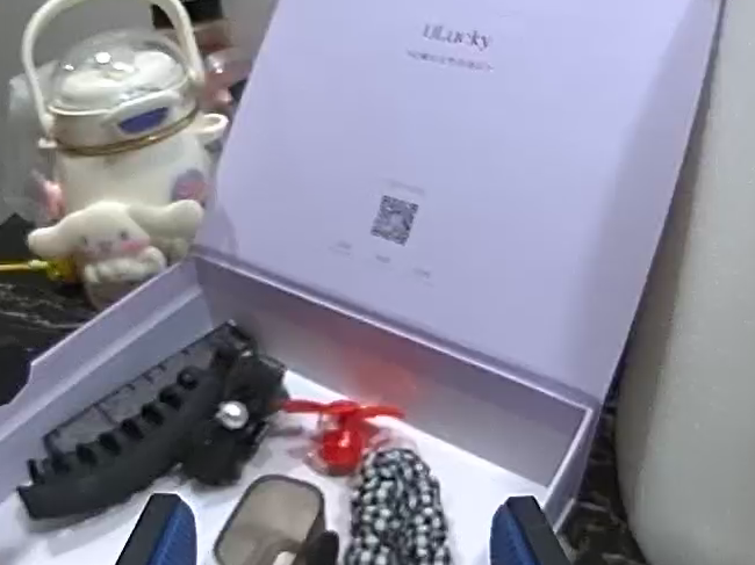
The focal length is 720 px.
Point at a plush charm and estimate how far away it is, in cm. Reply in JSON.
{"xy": [122, 245], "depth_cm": 34.7}
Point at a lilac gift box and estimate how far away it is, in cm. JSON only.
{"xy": [458, 139], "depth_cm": 30.0}
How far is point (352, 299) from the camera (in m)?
0.321
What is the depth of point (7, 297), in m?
0.453
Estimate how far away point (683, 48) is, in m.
0.254
